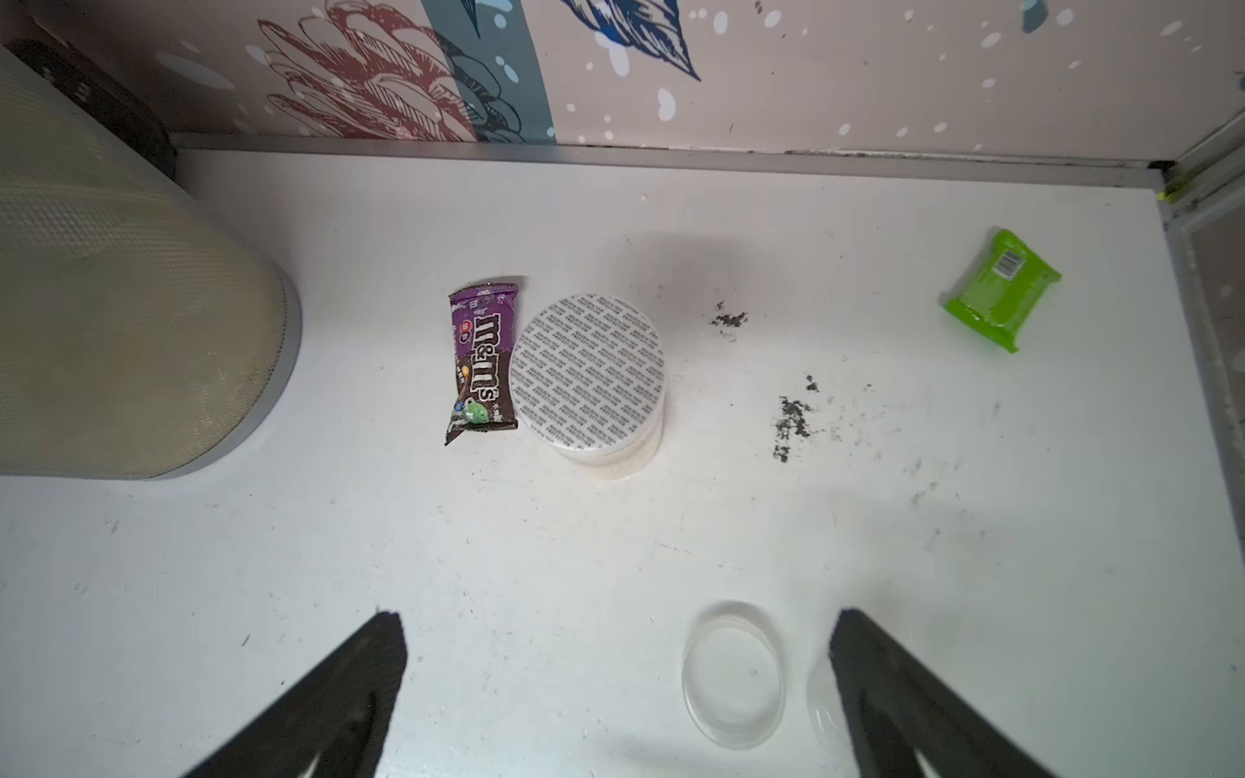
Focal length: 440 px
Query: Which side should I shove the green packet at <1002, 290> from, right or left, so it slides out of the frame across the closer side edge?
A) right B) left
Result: B
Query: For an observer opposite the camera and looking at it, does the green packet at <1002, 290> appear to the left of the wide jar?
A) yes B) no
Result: A
